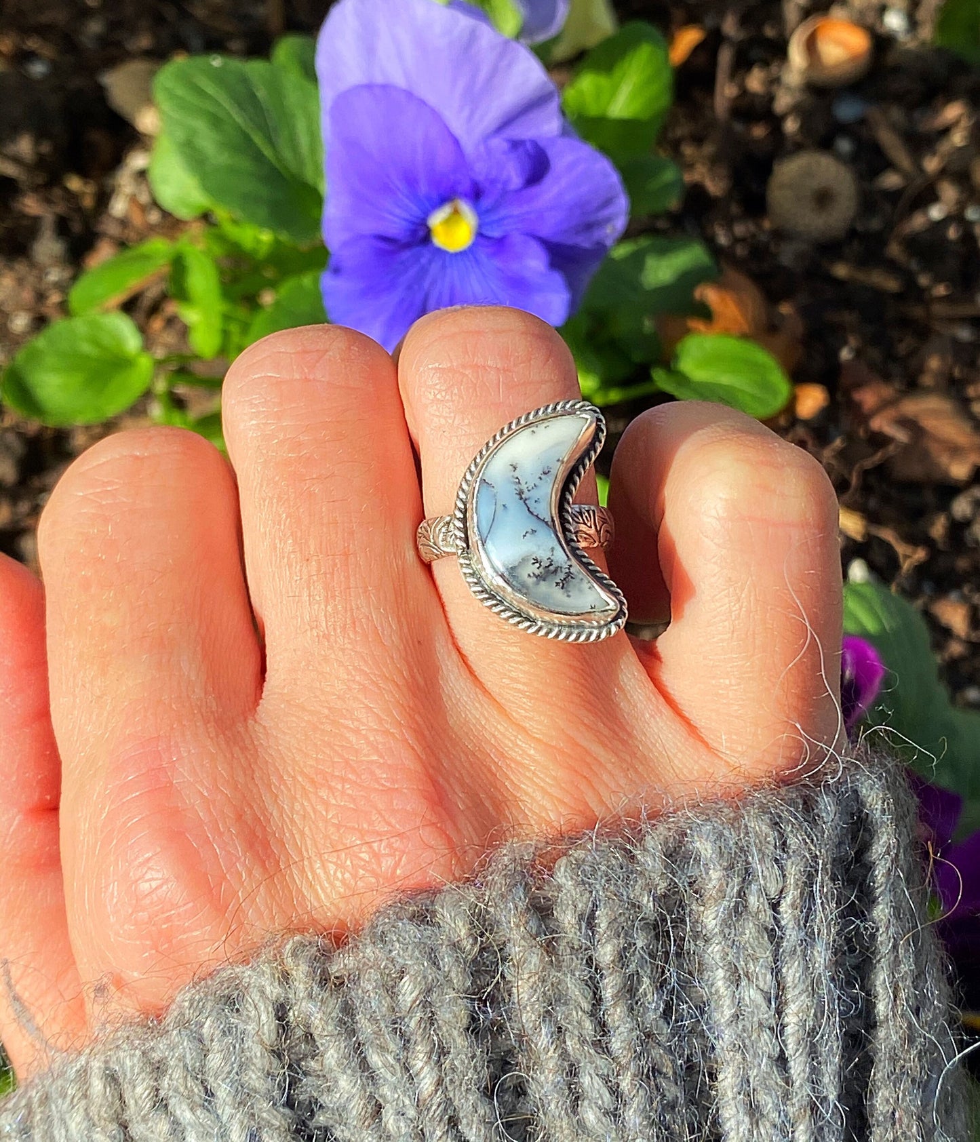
Work out how far the crescent moon ring is from the camera's viewpoint.
~0.166 m.

the acorn cap at (x=812, y=195) vs the silver bezel setting, which is further away
The acorn cap.

How far from the camera would you say the white gemstone is?
~0.166 m.

depth of the spot at (x=299, y=480)
~0.179 m.

What's the 3D distance the acorn cap at (x=812, y=195) to the white gemstone at (x=532, y=520)?
~0.161 m.

how far is it the silver bezel setting at (x=564, y=517) to the crescent moon ring at (x=535, y=527)
~0.004 m.

